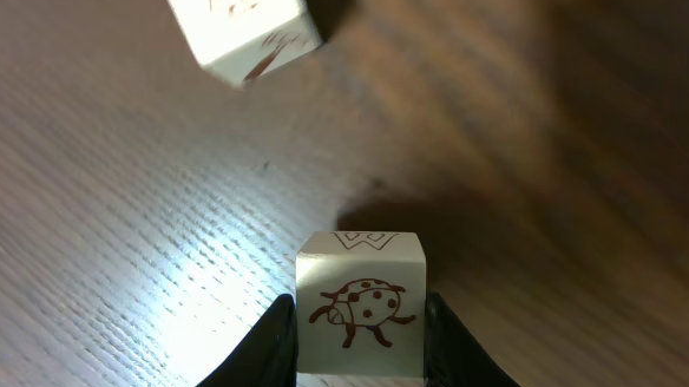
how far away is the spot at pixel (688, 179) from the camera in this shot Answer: 11.8 cm.
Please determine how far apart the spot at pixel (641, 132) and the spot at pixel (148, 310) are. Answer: 17.6 cm.
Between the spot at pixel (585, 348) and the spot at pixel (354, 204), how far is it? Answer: 9.0 cm.
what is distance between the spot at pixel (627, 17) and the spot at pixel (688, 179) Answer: 5.5 cm.
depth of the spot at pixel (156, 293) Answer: 13.7 cm.
